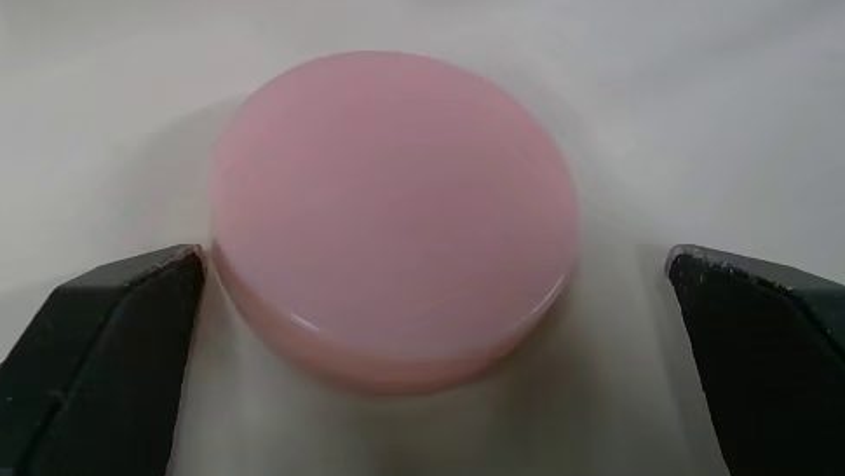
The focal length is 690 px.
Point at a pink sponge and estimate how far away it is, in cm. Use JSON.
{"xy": [396, 210], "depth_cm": 9.3}
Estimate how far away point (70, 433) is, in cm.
6.3
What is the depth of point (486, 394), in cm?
9.0
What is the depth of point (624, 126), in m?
0.125
